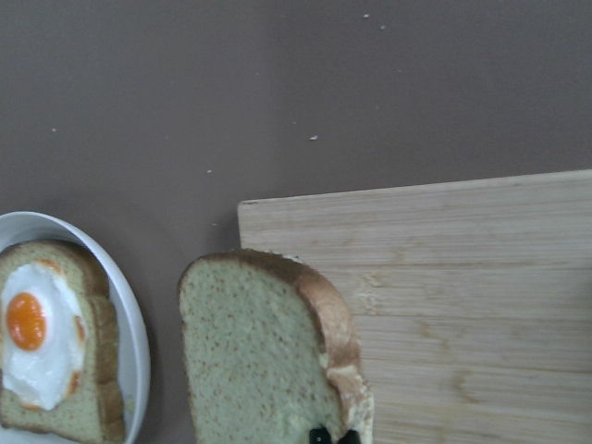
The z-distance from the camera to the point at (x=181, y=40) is 0.275 metres.
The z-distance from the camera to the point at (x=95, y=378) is 0.289 metres.
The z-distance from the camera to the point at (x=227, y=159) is 0.267 metres.
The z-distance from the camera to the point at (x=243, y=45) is 0.258 metres.
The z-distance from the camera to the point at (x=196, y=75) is 0.272 metres.
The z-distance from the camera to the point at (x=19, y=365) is 0.299 metres.
